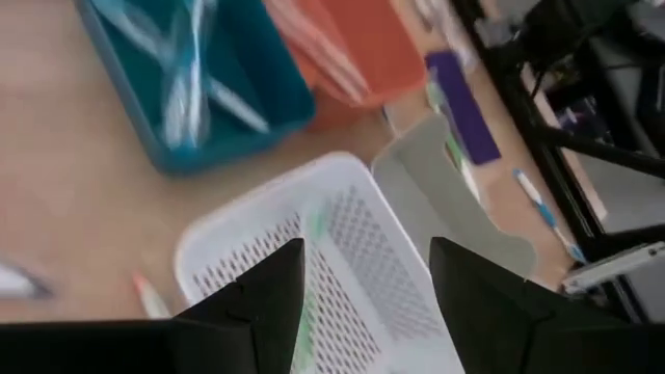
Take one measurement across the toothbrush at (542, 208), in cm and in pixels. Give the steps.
Physical span ≈ 19.1 cm
Endpoints: (514, 169), (582, 263)
Span in pixels = √((582 − 514)² + (263 − 169)²) = 116 px
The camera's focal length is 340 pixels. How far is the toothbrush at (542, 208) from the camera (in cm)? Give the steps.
Distance from the camera = focal length × physical span ÷ span in pixels = 340 × 19.1 ÷ 116 = 56.0 cm
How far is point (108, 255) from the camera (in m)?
0.216
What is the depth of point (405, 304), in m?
0.263
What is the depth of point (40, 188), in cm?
20.9
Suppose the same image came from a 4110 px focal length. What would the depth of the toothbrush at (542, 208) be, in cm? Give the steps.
Distance from the camera = focal length × physical span ÷ span in pixels = 4110 × 19.1 ÷ 116 = 676.7 cm
